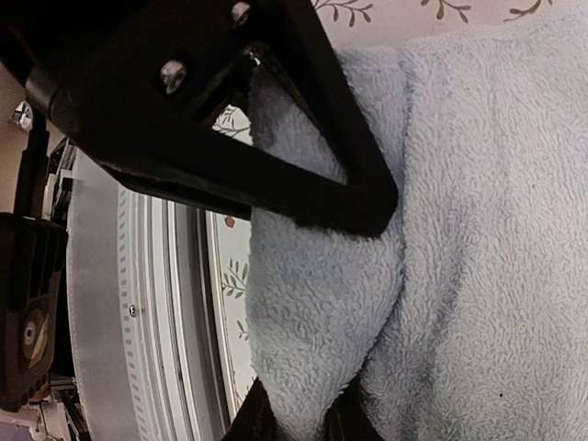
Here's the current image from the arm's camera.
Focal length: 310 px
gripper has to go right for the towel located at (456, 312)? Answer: Yep
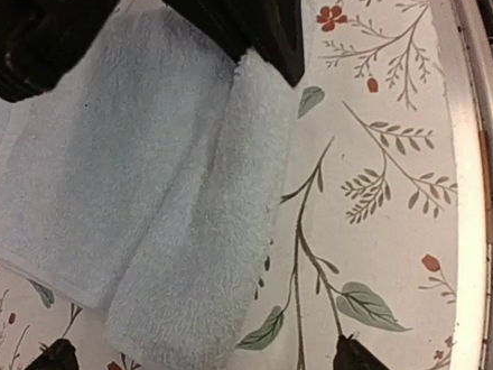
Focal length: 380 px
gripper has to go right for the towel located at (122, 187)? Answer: Nope
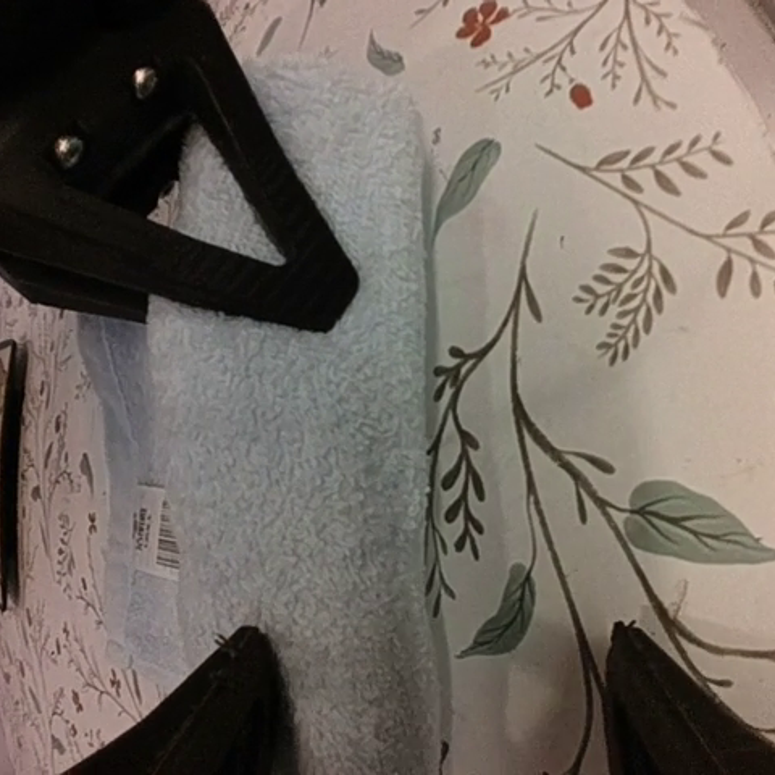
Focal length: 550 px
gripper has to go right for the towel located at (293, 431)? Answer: Nope
